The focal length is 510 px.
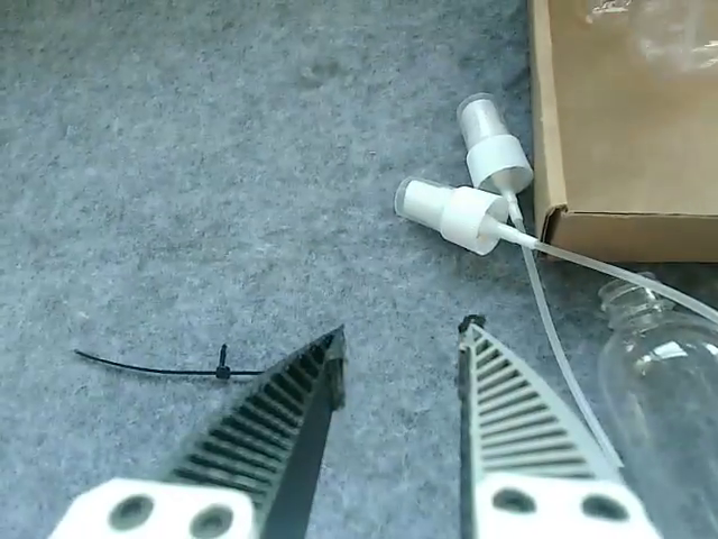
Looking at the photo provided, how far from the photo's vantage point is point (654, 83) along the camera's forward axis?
0.21 meters

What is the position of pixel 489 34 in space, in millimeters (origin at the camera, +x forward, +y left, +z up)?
(243, -63, 111)

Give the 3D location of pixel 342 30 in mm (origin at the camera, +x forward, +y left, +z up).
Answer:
(265, 8, 124)

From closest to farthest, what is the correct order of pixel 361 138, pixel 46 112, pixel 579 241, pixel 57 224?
pixel 579 241
pixel 361 138
pixel 57 224
pixel 46 112

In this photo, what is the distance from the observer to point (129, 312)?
23.2 centimetres

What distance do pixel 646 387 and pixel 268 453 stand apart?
0.14m

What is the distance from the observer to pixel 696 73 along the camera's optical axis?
209 mm

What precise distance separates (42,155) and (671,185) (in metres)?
0.31

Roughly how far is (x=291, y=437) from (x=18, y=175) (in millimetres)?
269

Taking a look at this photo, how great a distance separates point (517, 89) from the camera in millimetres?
228

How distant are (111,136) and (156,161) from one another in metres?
0.04

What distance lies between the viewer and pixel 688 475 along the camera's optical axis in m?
0.16

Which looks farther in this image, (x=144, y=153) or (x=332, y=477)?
(x=144, y=153)

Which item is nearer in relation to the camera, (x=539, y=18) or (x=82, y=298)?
(x=539, y=18)

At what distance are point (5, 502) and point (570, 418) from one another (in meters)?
0.23

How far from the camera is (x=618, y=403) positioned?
173mm

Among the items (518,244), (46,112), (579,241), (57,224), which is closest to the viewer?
(579,241)

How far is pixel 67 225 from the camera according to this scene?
260mm

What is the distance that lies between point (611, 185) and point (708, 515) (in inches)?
4.64

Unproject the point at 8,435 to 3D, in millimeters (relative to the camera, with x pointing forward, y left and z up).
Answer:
(224, 154, -74)

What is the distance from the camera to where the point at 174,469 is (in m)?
0.09

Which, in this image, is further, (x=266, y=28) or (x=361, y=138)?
(x=266, y=28)

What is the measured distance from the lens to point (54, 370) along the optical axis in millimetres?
230
